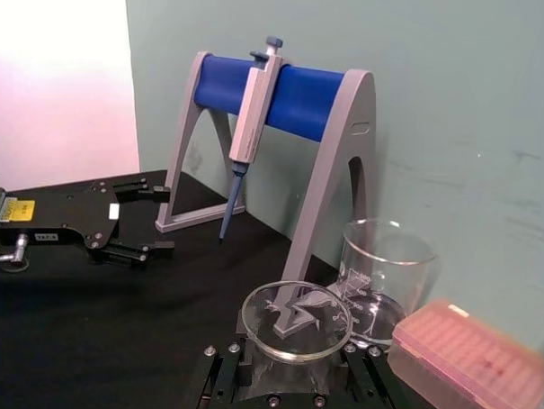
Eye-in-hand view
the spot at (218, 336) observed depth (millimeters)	375
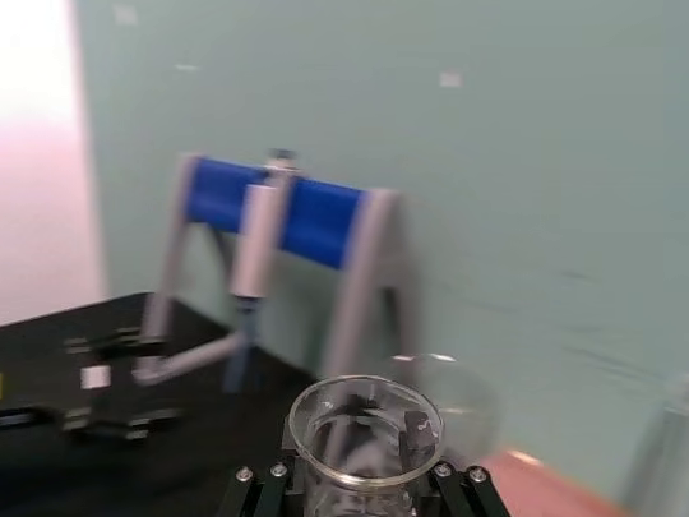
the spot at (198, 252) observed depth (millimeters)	791
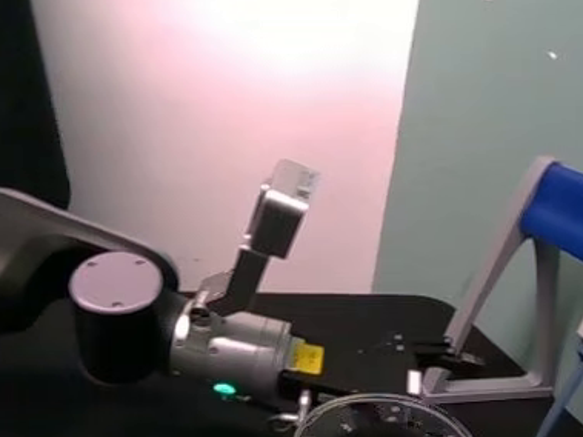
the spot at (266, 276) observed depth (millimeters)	1176
